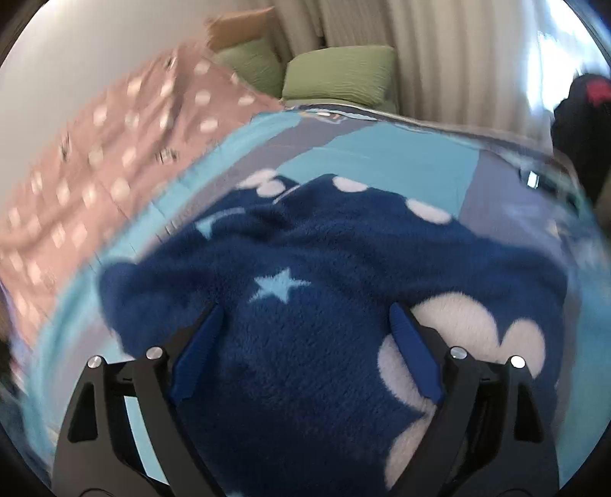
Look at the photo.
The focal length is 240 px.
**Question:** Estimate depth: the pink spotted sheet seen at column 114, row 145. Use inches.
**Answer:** 24.7

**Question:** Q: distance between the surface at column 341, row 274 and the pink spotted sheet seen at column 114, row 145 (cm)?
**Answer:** 100.7

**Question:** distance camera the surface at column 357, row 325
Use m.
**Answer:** 0.100

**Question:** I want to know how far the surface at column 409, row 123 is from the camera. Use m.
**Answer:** 0.549

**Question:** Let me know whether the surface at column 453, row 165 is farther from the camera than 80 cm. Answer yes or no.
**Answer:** no

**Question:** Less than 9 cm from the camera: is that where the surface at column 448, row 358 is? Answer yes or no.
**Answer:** yes

